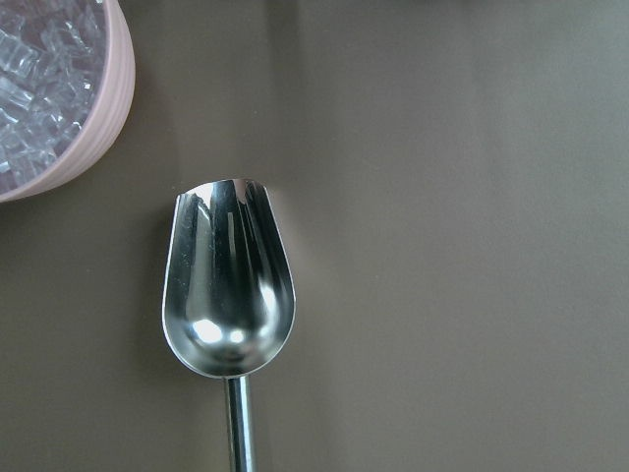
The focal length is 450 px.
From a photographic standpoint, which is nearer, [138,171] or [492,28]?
[492,28]

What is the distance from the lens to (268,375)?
36.0 cm

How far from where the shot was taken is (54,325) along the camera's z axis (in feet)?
1.24

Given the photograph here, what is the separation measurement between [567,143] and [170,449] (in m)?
0.39

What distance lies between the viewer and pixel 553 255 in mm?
339

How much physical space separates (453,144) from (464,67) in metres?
0.06

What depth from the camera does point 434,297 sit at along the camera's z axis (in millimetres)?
347

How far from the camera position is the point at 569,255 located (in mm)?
337

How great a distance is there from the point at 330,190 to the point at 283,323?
108mm

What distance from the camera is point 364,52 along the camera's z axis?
13.86 inches

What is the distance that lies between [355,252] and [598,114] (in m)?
0.21

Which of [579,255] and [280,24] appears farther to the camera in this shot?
[280,24]

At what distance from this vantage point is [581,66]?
13.23 inches

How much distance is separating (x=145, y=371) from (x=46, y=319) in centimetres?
9.5

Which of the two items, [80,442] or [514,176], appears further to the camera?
[80,442]

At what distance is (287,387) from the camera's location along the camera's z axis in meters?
0.36

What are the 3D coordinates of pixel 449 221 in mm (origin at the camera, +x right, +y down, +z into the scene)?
(102, -10, 346)

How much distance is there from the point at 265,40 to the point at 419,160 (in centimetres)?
15.4

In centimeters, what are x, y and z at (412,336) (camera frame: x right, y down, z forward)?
(7.4, 7.8, 34.9)

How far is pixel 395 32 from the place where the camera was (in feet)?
1.15

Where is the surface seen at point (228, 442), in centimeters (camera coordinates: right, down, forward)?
(-7.0, 16.6, 36.3)
